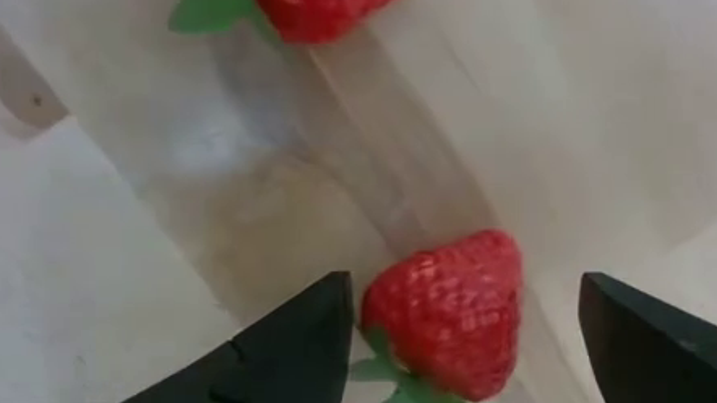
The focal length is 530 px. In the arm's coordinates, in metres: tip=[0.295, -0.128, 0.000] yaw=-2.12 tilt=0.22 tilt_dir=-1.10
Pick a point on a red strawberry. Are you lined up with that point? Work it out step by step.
Red strawberry: pixel (448, 312)
Going straight down, the gripper lands at: (482, 295)
Gap right in the picture ≈ -0.009 m
Gap up in the picture ≈ -0.001 m
Picture right, in the arm's axes = (cos(yaw), sin(yaw)) = (cos(-2.12), sin(-2.12)) = (-0.522, -0.853)
Picture up, in the arm's axes = (-sin(yaw), cos(yaw)) = (0.853, -0.522)
Move = gap right × picture right + gap up × picture up = -0.009 × (-0.522, -0.853) + (-0.001) × (0.853, -0.522) = (0.004, 0.008) m
Goal = tip + move = (0.295, -0.128) + (0.004, 0.008) = (0.299, -0.120) m
Length of the move = √(0.004² + 0.008²) = 0.009 m
Lined up (within 0.02 m)? 0.009 < 0.02, so yes
